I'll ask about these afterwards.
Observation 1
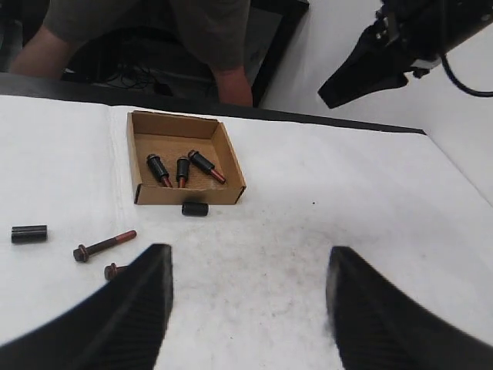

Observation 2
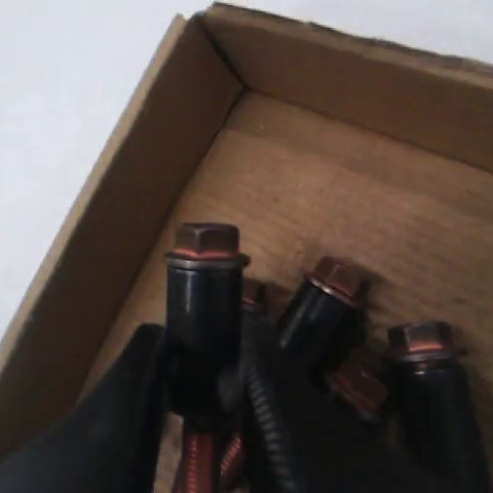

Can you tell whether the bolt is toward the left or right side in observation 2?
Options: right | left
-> right
